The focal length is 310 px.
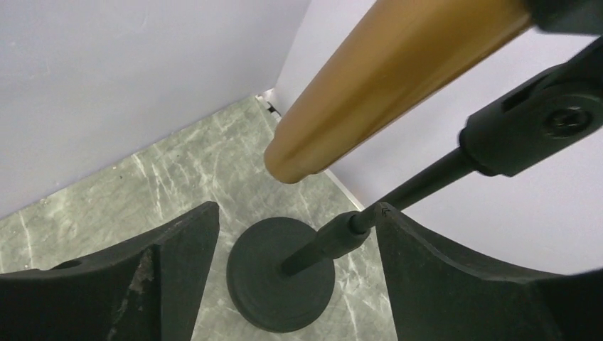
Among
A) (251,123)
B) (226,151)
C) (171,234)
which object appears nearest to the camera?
(171,234)

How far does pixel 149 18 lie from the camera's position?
20.6 centimetres

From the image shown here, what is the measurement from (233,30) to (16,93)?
0.541ft

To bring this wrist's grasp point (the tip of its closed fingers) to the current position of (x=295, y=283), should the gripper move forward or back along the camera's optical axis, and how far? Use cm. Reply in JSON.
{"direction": "forward", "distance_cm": 14.7}

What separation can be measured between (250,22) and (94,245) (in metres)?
0.240

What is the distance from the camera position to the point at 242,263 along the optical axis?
29.1cm

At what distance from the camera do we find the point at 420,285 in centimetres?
8.8

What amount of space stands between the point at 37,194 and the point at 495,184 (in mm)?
409

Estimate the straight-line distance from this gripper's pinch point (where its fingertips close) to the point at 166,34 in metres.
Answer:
0.172

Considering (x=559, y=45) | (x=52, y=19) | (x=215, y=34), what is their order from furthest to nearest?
(x=215, y=34), (x=559, y=45), (x=52, y=19)

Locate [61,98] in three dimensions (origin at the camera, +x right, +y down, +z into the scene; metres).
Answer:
(-0.165, -0.047, 0.204)

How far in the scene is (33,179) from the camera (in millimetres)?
240

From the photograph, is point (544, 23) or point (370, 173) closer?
point (544, 23)

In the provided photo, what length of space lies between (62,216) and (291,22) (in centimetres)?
28.6

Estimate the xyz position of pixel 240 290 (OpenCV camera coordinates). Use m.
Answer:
(-0.060, 0.111, 0.280)

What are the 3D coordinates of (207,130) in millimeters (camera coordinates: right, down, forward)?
(-115, -45, 354)

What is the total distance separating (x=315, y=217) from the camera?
1.165 ft

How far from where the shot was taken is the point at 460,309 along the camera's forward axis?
0.213 ft

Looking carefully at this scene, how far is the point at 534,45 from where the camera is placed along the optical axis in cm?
22.1

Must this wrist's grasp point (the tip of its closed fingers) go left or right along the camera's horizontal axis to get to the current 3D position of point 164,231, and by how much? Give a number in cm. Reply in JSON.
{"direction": "left", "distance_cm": 4.2}

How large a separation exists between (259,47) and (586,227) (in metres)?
0.348

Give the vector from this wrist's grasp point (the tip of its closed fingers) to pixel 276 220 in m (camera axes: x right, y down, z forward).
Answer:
(-0.025, 0.035, 0.170)

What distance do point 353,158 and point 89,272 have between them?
357mm

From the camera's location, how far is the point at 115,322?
0.233 ft

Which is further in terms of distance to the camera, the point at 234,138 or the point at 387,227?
the point at 234,138

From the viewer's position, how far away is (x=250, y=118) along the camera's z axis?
1.263ft

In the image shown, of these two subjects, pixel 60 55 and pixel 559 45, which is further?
pixel 559 45
